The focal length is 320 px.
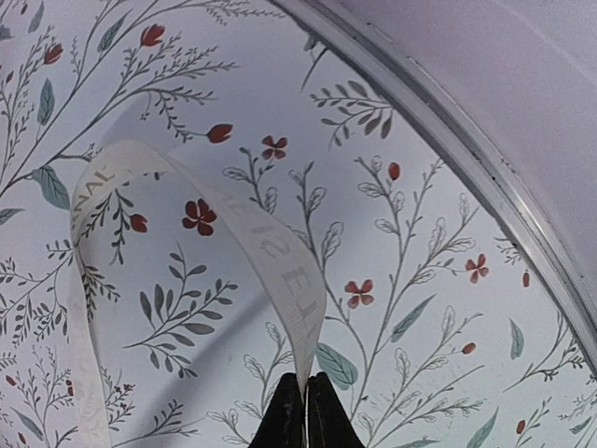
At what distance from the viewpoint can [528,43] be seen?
11.1cm

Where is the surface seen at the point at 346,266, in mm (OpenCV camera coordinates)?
(21, 20, 139)

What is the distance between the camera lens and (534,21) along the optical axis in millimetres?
98

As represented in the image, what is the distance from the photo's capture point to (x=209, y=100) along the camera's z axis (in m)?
0.139

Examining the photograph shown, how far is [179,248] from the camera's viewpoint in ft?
0.448

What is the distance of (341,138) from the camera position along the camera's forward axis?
0.141m

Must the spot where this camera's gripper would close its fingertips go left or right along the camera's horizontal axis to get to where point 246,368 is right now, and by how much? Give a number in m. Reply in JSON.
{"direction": "left", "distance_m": 0.026}

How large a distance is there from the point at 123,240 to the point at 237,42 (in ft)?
0.368

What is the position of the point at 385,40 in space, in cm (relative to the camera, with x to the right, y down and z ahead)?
(6.0, -12.7, 19.2)

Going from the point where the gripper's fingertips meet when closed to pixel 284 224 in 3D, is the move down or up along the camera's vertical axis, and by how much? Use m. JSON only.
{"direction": "up", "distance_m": 0.051}

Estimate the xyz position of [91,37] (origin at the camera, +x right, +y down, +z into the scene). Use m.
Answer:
(-0.124, -0.109, 0.138)

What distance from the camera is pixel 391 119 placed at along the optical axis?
5.58 inches

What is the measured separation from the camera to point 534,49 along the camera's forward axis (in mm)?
111

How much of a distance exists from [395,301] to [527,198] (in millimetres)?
142

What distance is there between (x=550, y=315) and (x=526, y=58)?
5.70 inches

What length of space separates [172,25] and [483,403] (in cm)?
27.1

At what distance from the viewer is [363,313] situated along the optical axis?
138 mm

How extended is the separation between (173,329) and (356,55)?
191mm

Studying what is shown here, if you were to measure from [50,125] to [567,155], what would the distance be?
0.984 feet

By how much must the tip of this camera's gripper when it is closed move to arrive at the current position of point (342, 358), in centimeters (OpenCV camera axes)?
(1.8, 1.1, 4.4)

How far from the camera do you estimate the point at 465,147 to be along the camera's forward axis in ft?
0.614

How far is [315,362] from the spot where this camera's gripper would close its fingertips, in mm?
45
